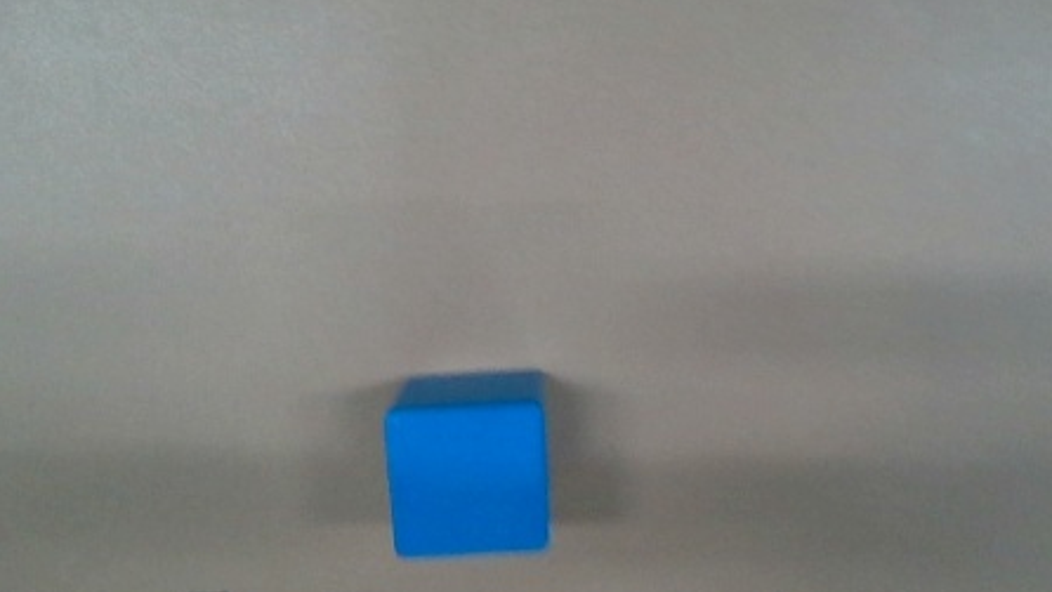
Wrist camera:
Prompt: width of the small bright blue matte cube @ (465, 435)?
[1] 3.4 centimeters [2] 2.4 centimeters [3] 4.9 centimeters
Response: 3

